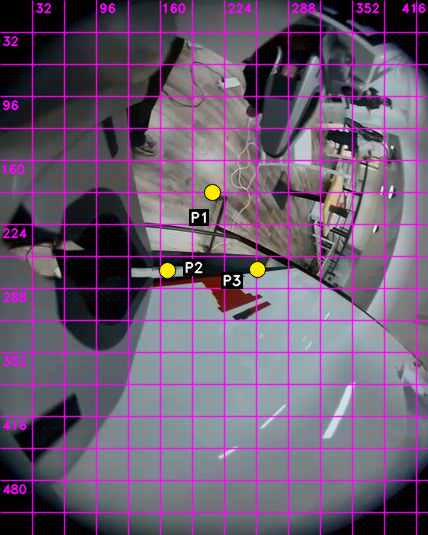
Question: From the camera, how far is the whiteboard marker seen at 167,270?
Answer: 18.3 cm

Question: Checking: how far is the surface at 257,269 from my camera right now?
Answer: 37.0 cm

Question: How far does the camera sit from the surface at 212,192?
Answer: 102.1 cm

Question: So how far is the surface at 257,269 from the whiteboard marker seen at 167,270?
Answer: 27.8 cm

